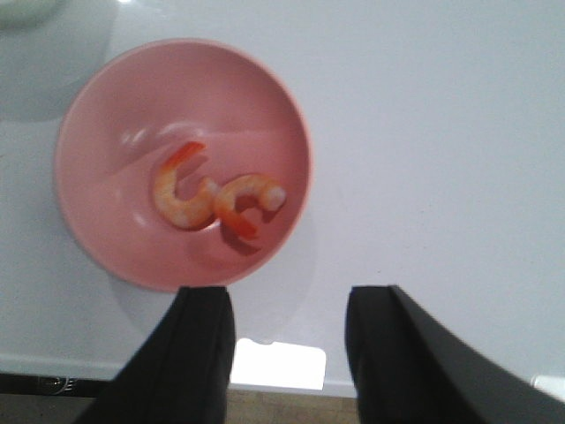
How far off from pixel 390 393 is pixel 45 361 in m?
0.256

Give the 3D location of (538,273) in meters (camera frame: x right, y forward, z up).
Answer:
(0.192, 0.326, -0.053)

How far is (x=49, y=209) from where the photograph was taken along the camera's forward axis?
0.278 meters

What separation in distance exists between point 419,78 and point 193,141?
179 millimetres

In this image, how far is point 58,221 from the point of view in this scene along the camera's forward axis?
0.278 metres

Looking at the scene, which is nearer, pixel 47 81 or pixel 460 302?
pixel 47 81

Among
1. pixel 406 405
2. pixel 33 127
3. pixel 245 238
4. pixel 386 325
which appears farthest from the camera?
pixel 33 127

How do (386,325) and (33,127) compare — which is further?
(33,127)

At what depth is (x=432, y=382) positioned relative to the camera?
0.079m

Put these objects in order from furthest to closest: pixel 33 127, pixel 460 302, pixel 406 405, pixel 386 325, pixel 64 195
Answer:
1. pixel 460 302
2. pixel 33 127
3. pixel 64 195
4. pixel 386 325
5. pixel 406 405

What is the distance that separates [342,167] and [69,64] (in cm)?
19.9

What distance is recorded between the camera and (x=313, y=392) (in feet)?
0.943

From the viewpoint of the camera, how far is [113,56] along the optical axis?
29.9 cm

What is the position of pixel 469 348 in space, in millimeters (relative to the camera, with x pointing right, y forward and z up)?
(36, 84, -28)

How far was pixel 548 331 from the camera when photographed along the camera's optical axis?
0.321 metres

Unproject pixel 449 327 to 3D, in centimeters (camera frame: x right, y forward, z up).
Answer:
(12.0, 30.9, -8.9)

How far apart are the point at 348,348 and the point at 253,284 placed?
18.3 cm

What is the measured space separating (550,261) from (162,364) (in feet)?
1.099

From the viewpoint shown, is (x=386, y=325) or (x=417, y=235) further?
(x=417, y=235)

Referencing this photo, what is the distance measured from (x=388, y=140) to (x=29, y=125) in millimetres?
245

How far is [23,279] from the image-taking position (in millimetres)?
270

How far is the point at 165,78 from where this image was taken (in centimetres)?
25.9

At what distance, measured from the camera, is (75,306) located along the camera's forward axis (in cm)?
27.3
